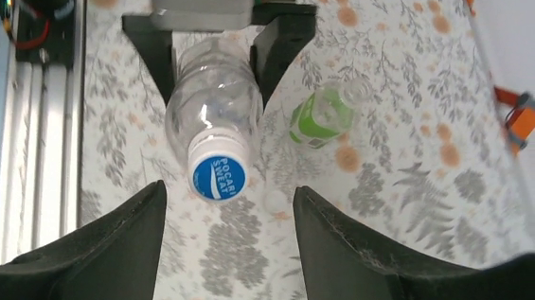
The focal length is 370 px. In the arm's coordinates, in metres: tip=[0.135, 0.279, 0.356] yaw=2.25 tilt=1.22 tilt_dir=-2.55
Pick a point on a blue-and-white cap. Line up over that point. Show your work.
Blue-and-white cap: pixel (220, 176)
Going straight down, the gripper lands at: (214, 207)
Gap right in the picture ≈ 0.001 m
Gap up in the picture ≈ 0.012 m
Picture right, in the arm's axes = (cos(yaw), sin(yaw)) = (cos(2.25), sin(2.25)) = (-0.628, 0.778)
Picture up, in the arm's axes = (-sin(yaw), cos(yaw)) = (-0.778, -0.628)
Move = gap right × picture right + gap up × picture up = 0.001 × (-0.628, 0.778) + 0.012 × (-0.778, -0.628) = (-0.010, -0.007) m
Goal = tip + move = (0.135, 0.279) + (-0.010, -0.007) = (0.125, 0.272) m
Distance to move = √((-0.010)² + (-0.007)²) = 0.012 m
Already lined up (within 0.02 m)? 0.012 < 0.02, so yes
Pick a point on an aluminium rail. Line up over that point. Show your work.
Aluminium rail: pixel (13, 166)
Going straight down, the gripper lands at: (214, 207)
Gap right in the picture ≈ -0.194 m
Gap up in the picture ≈ 0.094 m
Picture right, in the arm's axes = (cos(yaw), sin(yaw)) = (cos(2.25), sin(2.25)) = (-0.628, 0.778)
Picture up, in the arm's axes = (-sin(yaw), cos(yaw)) = (-0.778, -0.628)
Move = gap right × picture right + gap up × picture up = -0.194 × (-0.628, 0.778) + 0.094 × (-0.778, -0.628) = (0.049, -0.210) m
Goal = tip + move = (0.135, 0.279) + (0.049, -0.210) = (0.184, 0.069) m
Distance to move = √(0.049² + (-0.210)²) = 0.216 m
Already lined up (within 0.02 m)? 0.216 ≥ 0.02, so no
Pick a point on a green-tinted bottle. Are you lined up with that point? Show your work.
Green-tinted bottle: pixel (320, 118)
Going straight down, the gripper lands at: (214, 207)
Gap right in the picture ≈ 0.166 m
Gap up in the picture ≈ 0.151 m
Picture right, in the arm's axes = (cos(yaw), sin(yaw)) = (cos(2.25), sin(2.25)) = (-0.628, 0.778)
Picture up, in the arm's axes = (-sin(yaw), cos(yaw)) = (-0.778, -0.628)
Move = gap right × picture right + gap up × picture up = 0.166 × (-0.628, 0.778) + 0.151 × (-0.778, -0.628) = (-0.222, 0.034) m
Goal = tip + move = (0.135, 0.279) + (-0.222, 0.034) = (-0.087, 0.313) m
Distance to move = √((-0.222)² + 0.034²) = 0.225 m
Lined up (within 0.02 m)? 0.225 ≥ 0.02, so no
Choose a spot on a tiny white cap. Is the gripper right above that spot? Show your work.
Tiny white cap: pixel (275, 202)
Going straight down, the gripper lands at: (214, 207)
Gap right in the picture ≈ 0.141 m
Gap up in the picture ≈ 0.068 m
Picture right, in the arm's axes = (cos(yaw), sin(yaw)) = (cos(2.25), sin(2.25)) = (-0.628, 0.778)
Picture up, in the arm's axes = (-sin(yaw), cos(yaw)) = (-0.778, -0.628)
Move = gap right × picture right + gap up × picture up = 0.141 × (-0.628, 0.778) + 0.068 × (-0.778, -0.628) = (-0.141, 0.067) m
Goal = tip + move = (0.135, 0.279) + (-0.141, 0.067) = (-0.006, 0.346) m
Distance to move = √((-0.141)² + 0.067²) = 0.156 m
Lined up (within 0.02 m)? 0.156 ≥ 0.02, so no
